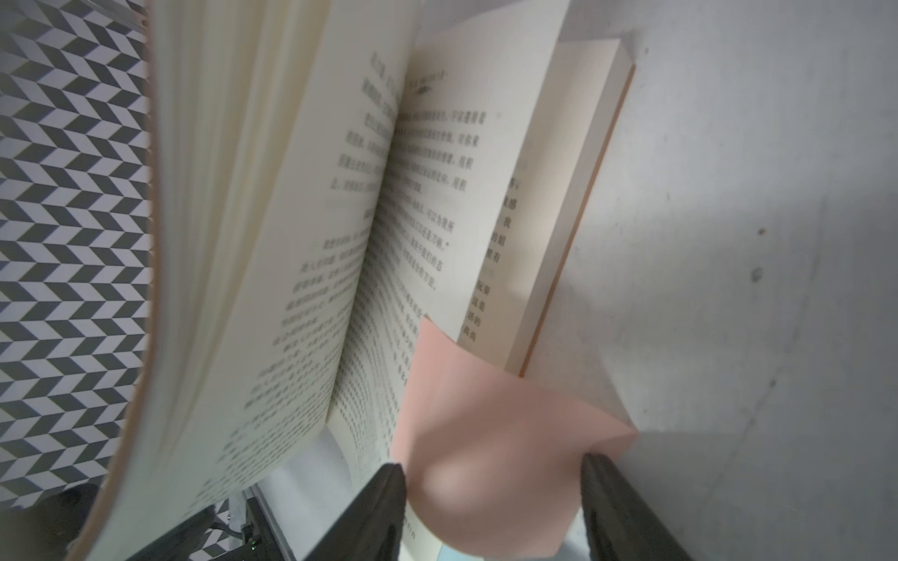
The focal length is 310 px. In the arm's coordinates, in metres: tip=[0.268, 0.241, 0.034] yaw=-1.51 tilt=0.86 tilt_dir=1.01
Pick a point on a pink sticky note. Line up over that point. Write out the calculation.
Pink sticky note: pixel (496, 427)
Spot straight below the gripper: (459, 466)
Error right in the image ≈ 0.011 m
Error up in the image ≈ 0.013 m
Image right, in the arm's axes = (cos(yaw), sin(yaw)) = (cos(-1.51), sin(-1.51)) = (0.061, -0.998)
Image up, in the arm's axes = (-sin(yaw), cos(yaw)) = (0.998, 0.061)
Move = error right * image right + error up * image up = 0.011 * (0.061, -0.998) + 0.013 * (0.998, 0.061) = (0.014, -0.010) m
Goal = tip + move = (0.268, 0.241) + (0.014, -0.010) = (0.282, 0.231) m
Length of the move = sqrt(0.014^2 + (-0.010)^2) = 0.017 m
Lined up before moving (within 0.02 m)? 0.017 < 0.02, so yes
